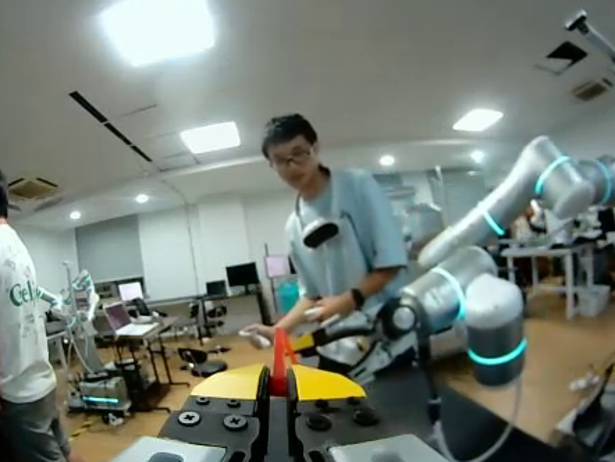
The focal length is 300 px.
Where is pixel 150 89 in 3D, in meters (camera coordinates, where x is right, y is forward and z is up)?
(-1.201, 1.888, 1.129)

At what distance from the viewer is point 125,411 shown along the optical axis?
178.4cm

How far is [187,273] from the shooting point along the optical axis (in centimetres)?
465.7

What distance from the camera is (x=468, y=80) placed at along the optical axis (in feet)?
8.167

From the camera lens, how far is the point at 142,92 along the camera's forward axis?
1885 millimetres

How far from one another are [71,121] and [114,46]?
1.001 meters

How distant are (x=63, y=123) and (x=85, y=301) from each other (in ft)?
6.346

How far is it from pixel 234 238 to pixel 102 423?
11.655ft

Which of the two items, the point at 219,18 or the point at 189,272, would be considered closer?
the point at 219,18

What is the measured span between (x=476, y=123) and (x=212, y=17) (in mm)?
3849

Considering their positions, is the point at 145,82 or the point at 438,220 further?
the point at 438,220

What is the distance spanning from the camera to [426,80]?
2.518 meters

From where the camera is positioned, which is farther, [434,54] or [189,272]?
[189,272]

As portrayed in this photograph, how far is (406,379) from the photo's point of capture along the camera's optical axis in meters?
0.721

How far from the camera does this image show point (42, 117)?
1559 millimetres

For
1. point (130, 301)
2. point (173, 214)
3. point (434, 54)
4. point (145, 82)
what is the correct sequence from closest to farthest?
point (145, 82), point (434, 54), point (130, 301), point (173, 214)

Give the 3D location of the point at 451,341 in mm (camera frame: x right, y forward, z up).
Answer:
(1253, 2192, -930)

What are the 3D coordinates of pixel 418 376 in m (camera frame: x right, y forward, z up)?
(0.320, 0.720, -0.405)

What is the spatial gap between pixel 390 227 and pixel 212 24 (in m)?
1.621

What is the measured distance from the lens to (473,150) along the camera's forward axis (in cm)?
460.3

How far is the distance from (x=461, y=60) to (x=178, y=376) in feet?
14.300

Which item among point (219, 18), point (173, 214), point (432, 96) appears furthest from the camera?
point (173, 214)

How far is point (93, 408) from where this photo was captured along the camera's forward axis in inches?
66.61
